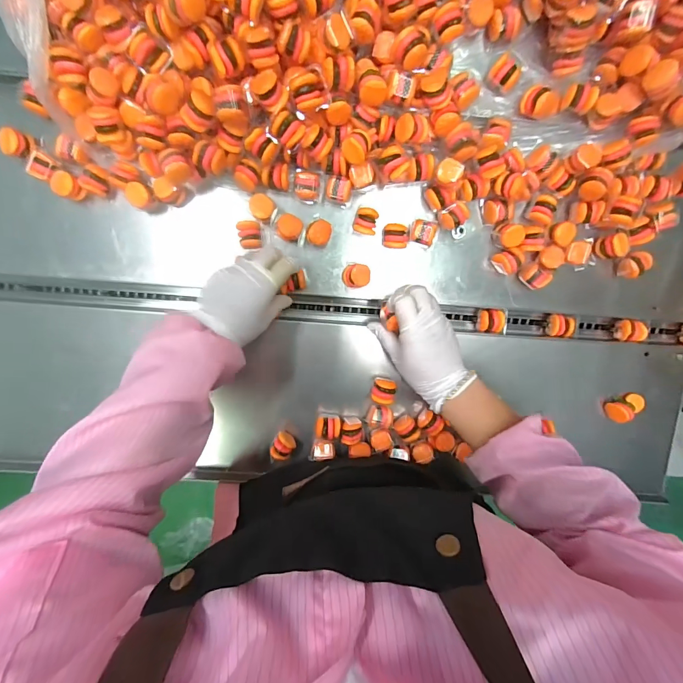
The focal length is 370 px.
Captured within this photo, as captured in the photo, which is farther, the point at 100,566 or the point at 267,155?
the point at 267,155

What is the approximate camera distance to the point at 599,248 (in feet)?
1.586

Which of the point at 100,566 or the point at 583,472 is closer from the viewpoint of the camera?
the point at 100,566

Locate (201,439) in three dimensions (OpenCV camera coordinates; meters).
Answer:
(-0.147, 0.103, 0.387)

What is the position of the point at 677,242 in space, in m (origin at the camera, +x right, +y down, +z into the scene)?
(0.606, -0.178, 0.667)

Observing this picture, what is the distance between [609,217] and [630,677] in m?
0.460

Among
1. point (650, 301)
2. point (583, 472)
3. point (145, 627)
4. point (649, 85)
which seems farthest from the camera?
point (650, 301)

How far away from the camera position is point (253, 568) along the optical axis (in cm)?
23.3

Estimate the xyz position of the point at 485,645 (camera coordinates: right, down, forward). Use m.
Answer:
(0.075, 0.157, 0.191)

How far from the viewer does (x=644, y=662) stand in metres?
0.170

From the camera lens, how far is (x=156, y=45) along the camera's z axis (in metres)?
0.385

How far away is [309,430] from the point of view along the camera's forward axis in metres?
0.523

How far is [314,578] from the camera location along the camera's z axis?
231 mm

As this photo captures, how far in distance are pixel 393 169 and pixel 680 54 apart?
306 mm

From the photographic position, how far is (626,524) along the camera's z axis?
309mm

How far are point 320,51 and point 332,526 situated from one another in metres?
0.448

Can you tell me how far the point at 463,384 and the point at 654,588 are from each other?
20.9cm

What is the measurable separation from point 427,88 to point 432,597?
18.07 inches

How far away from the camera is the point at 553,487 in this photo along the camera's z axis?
35.0 centimetres

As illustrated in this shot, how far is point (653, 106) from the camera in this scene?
41.3 cm

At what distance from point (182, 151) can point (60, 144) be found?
14.3 cm

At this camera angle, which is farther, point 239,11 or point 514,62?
point 514,62

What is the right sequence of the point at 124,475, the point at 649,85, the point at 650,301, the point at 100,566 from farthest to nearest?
the point at 650,301
the point at 649,85
the point at 124,475
the point at 100,566
